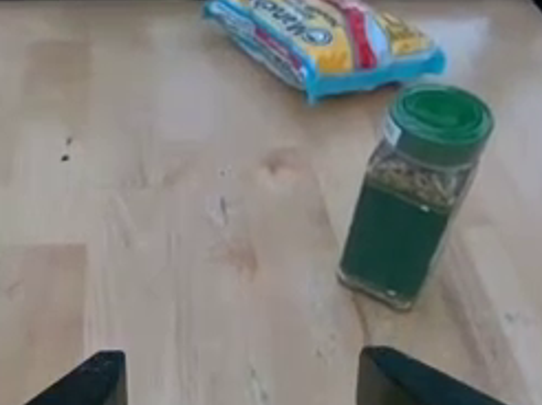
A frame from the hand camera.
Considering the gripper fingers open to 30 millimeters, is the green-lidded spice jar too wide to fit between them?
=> yes
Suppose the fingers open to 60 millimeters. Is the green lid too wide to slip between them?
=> no
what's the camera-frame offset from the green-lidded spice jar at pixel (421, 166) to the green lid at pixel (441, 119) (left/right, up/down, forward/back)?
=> right 8 millimeters, up 19 millimeters and back 3 millimeters
